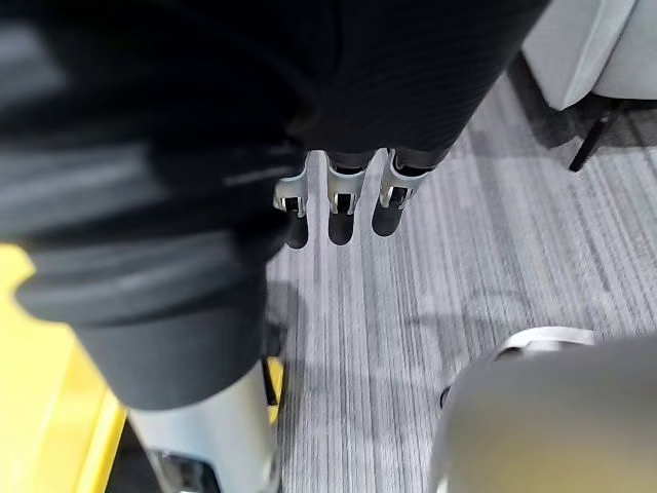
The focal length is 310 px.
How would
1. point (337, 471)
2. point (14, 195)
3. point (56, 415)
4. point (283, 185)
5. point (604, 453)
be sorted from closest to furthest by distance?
1. point (14, 195)
2. point (604, 453)
3. point (283, 185)
4. point (56, 415)
5. point (337, 471)

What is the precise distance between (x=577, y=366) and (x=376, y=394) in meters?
0.497

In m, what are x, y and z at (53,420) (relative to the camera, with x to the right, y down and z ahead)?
(-0.199, 0.121, 0.229)

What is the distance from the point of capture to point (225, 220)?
0.048m

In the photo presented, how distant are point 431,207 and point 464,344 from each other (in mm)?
288

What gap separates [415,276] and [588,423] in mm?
544

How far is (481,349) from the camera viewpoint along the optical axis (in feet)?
1.774

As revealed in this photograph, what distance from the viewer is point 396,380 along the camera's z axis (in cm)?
56.0

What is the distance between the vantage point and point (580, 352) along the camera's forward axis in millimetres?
120

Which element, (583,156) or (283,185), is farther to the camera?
(583,156)

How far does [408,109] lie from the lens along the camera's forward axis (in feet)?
0.202

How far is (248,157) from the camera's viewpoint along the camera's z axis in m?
0.047

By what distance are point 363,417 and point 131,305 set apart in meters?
0.589

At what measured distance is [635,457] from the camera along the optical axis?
3.12 inches

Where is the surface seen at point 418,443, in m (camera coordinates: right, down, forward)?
(0.164, 0.306, 0.515)

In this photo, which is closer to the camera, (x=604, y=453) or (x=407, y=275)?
(x=604, y=453)

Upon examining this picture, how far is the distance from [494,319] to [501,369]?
488mm

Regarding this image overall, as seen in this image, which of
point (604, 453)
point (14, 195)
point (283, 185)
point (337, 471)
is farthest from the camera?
point (337, 471)

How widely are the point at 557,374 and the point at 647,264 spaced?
622 millimetres

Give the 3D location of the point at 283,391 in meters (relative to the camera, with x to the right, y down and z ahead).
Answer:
(-0.071, 0.262, 0.613)

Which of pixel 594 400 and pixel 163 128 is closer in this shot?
pixel 163 128

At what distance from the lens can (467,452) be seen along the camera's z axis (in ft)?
0.347

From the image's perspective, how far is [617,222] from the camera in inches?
21.65
